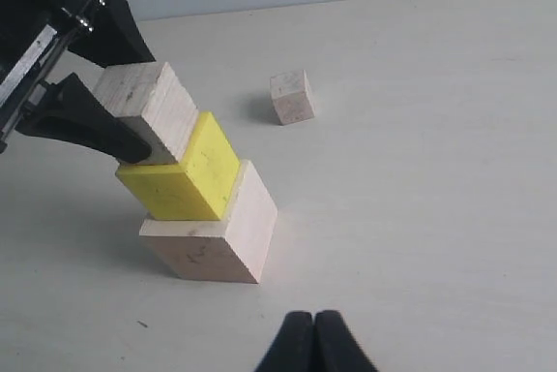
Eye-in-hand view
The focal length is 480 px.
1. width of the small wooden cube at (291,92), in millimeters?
42 mm
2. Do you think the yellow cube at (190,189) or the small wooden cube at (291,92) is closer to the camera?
The yellow cube
